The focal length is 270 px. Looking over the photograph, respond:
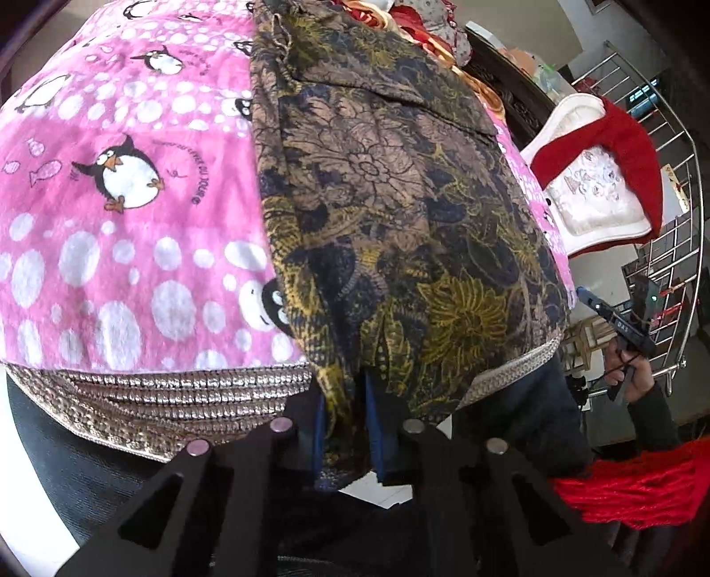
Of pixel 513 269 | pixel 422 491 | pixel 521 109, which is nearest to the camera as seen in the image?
pixel 422 491

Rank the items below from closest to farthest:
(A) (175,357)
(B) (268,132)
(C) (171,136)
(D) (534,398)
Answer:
1. (A) (175,357)
2. (C) (171,136)
3. (B) (268,132)
4. (D) (534,398)

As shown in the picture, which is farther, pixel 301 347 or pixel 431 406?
pixel 431 406

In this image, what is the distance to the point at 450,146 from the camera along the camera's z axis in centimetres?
26.6

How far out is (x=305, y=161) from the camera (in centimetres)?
14.7

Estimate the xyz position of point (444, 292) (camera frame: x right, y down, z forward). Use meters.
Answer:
(0.064, -0.006, 0.163)

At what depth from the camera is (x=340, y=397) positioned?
101 millimetres

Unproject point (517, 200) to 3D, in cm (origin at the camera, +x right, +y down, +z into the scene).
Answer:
(25.9, -15.3, 32.3)

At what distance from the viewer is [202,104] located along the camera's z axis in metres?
0.125

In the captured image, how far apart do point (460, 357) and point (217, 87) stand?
0.254 m

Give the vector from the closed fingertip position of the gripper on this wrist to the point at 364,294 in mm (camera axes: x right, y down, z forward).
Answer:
(10, -39, 1)

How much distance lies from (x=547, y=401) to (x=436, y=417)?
22.9cm

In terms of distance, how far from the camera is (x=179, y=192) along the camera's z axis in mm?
102

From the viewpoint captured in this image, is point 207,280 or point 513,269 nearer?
point 207,280

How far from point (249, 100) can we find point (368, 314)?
6.82 inches

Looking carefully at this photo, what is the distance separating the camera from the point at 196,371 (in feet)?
0.292

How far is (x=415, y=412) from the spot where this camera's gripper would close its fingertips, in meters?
0.045

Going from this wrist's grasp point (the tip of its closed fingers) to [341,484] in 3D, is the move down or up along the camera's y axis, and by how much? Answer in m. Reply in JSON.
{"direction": "down", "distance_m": 0.045}

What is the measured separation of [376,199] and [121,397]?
0.566 feet

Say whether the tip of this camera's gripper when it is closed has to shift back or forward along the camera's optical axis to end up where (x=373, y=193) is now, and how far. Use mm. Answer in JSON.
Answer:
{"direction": "forward", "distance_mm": 35}

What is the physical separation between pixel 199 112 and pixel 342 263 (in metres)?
0.136

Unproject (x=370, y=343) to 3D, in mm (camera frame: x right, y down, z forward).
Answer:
(12, 19, 125)

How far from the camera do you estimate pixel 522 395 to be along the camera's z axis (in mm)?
257

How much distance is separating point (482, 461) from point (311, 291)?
0.285 feet

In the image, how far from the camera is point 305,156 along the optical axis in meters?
0.149

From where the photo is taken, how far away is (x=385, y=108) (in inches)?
8.97

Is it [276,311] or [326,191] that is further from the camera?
[326,191]
